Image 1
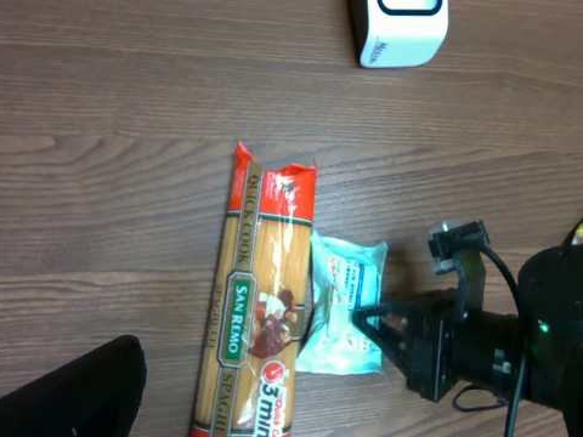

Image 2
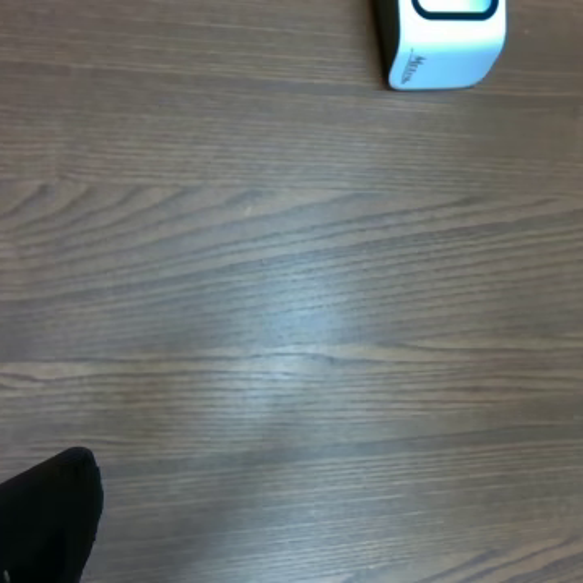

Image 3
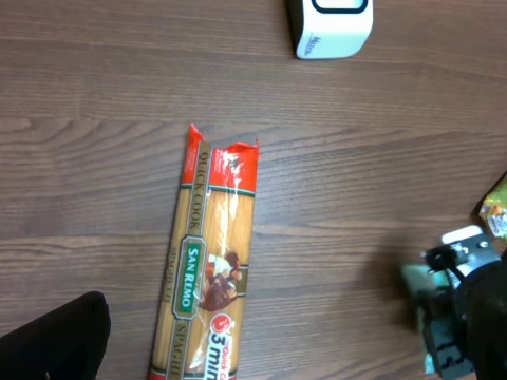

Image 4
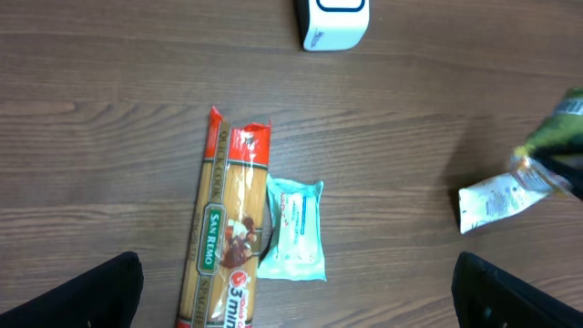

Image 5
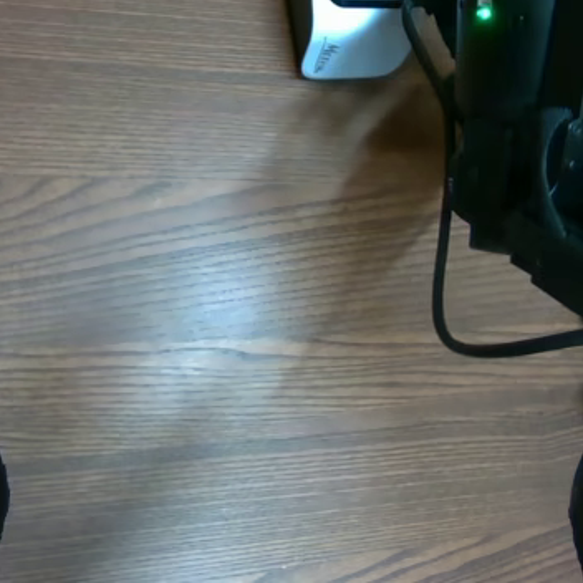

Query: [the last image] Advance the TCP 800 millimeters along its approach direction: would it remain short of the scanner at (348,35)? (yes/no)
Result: no
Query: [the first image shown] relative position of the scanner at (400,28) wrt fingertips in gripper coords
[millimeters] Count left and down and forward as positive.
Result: -54, -71, 367
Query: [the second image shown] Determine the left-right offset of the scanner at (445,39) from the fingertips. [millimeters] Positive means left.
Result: -58
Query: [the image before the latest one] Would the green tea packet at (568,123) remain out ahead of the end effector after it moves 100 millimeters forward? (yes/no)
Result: yes
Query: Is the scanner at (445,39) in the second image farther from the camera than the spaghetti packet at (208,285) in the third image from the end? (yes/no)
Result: yes
